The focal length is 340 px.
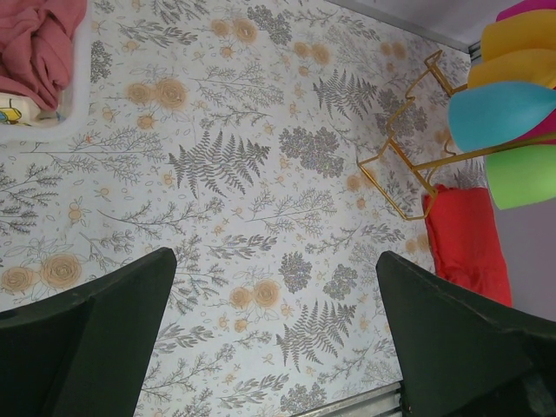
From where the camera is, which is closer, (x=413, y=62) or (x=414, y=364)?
(x=414, y=364)

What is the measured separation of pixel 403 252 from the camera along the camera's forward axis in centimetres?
64.2

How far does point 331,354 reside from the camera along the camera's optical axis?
21.17 inches

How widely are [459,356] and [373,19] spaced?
2.492 ft

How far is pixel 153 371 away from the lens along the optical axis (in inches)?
16.25

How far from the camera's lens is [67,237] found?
1.271 ft

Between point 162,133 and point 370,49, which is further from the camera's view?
point 370,49

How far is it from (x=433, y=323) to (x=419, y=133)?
69.1 cm

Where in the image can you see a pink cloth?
(39, 36)

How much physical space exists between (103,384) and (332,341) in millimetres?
496

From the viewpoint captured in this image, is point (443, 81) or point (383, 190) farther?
point (443, 81)

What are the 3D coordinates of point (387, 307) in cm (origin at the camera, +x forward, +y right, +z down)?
(13.5, 4.3, 3.8)

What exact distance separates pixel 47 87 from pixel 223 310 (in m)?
0.327

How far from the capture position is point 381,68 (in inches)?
26.71

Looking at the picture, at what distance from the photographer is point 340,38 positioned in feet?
2.085

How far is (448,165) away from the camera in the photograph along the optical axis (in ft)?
2.439

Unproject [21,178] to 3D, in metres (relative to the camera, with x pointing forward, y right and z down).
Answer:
(0.373, -0.290, -0.039)

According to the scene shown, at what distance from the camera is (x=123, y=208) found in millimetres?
420
